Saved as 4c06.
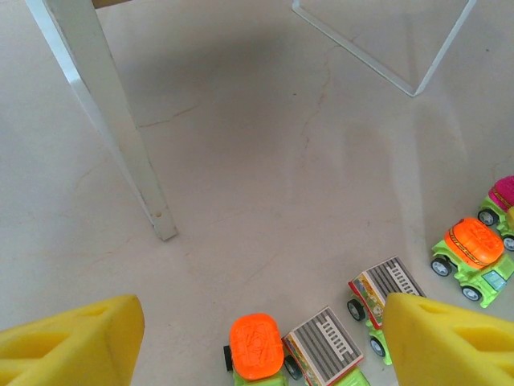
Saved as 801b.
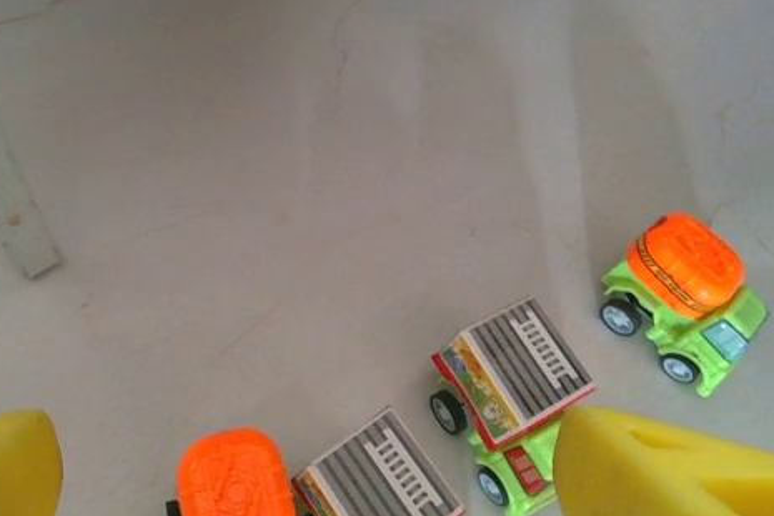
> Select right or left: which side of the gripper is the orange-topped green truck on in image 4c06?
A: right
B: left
A
